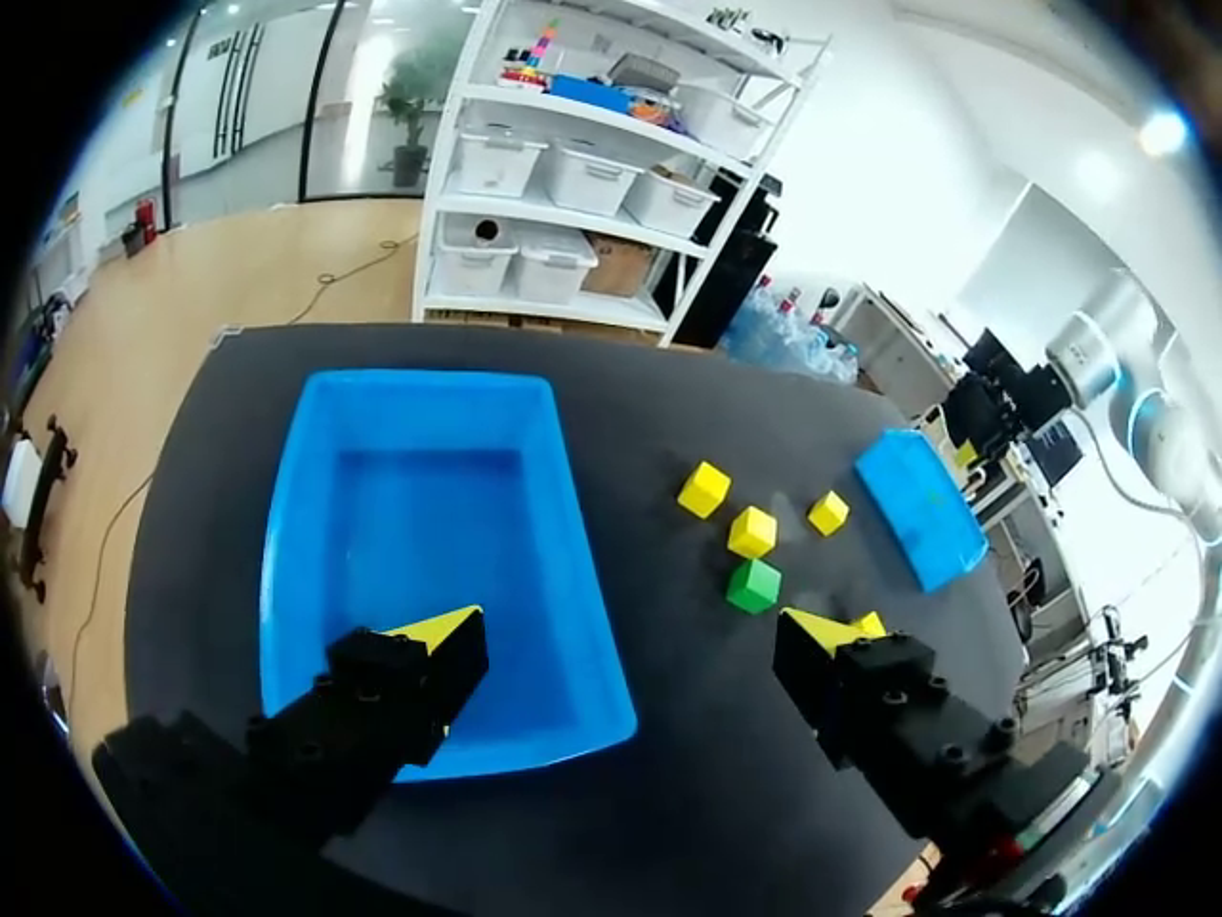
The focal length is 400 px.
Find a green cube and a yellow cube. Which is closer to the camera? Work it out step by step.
Green cube: at (753, 591), depth ≈ 28.3 cm
Yellow cube: at (753, 533), depth ≈ 31.6 cm
Compare the depths: 28.3 < 31.6
Closer: green cube
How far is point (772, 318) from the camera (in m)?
1.73
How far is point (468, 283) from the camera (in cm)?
130.8
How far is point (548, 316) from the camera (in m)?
1.52
